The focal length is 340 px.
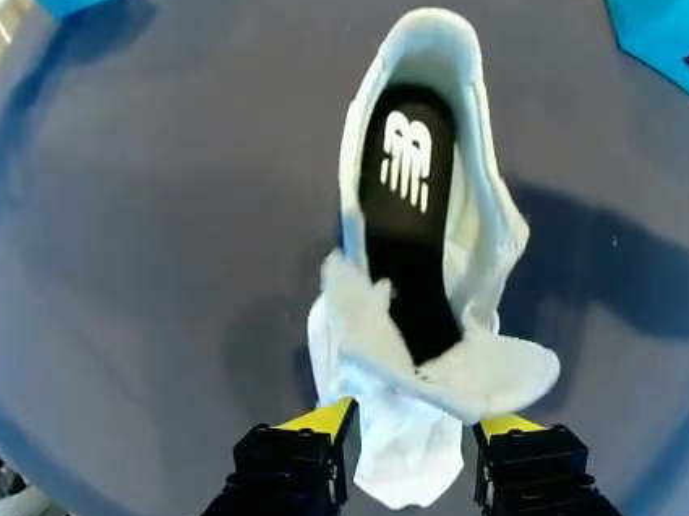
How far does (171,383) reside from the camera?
238 millimetres

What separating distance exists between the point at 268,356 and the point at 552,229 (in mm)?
239

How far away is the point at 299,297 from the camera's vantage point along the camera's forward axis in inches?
9.37

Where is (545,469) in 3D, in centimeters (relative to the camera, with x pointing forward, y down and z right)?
(6.5, 5.6, 5.0)

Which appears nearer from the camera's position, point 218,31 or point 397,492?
point 397,492

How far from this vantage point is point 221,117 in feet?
0.82

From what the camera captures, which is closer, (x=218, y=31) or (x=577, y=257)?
(x=577, y=257)

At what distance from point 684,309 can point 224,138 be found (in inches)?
18.71

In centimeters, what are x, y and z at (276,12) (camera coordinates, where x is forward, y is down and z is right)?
(25.4, -22.5, -7.5)

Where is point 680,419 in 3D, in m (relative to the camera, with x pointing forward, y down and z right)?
(0.214, 0.189, 0.376)

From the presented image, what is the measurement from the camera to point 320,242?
0.787 ft

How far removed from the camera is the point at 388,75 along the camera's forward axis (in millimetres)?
155

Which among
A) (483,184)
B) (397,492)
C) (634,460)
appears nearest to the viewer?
(483,184)

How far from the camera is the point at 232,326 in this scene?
239 mm

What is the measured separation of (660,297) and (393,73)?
32.0cm

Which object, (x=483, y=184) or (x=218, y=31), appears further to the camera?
(x=218, y=31)

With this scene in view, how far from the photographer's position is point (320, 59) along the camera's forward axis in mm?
249

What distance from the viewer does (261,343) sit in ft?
0.78

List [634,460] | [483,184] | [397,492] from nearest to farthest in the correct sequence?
[483,184]
[397,492]
[634,460]

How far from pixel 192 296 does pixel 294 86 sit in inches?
6.99

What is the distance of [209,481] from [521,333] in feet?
0.95

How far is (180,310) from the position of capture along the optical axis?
0.790ft

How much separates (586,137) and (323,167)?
23.3cm
